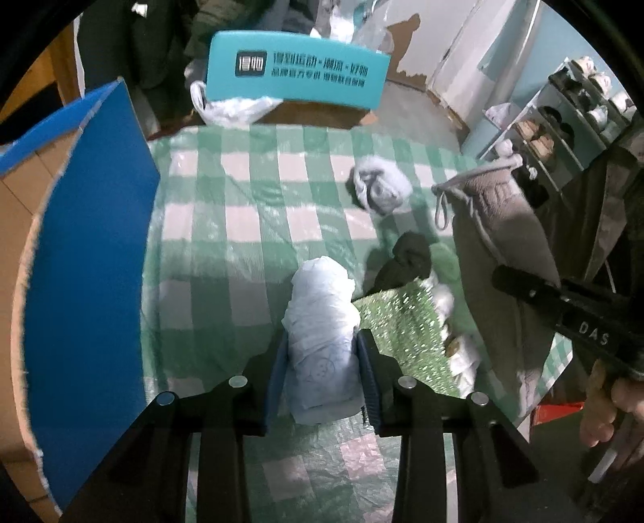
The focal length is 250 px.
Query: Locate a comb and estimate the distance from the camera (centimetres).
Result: not in this picture
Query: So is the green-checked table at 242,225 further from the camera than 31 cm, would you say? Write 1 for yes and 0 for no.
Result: 0
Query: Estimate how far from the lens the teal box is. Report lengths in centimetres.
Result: 33.3 cm
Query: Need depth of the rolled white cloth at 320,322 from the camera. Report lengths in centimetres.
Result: 11.6 cm
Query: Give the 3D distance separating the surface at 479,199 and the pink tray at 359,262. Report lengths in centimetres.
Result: no pink tray visible
